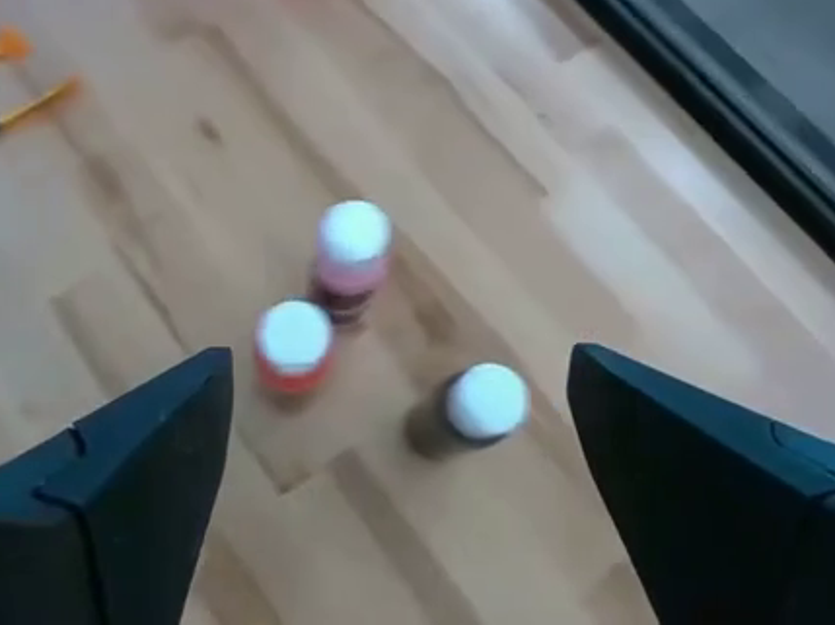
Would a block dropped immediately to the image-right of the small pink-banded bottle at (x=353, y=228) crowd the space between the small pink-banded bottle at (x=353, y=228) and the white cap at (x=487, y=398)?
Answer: yes
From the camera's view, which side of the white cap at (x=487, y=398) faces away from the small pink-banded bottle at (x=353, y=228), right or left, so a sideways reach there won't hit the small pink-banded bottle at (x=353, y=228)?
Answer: right
